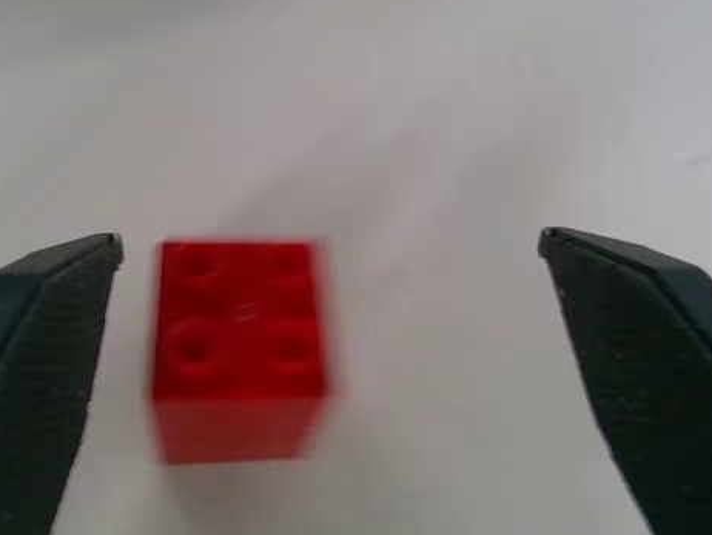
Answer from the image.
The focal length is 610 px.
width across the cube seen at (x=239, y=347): 3.2 centimetres.
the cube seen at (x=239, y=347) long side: 4.8 centimetres.
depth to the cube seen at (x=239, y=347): 11.2 centimetres.
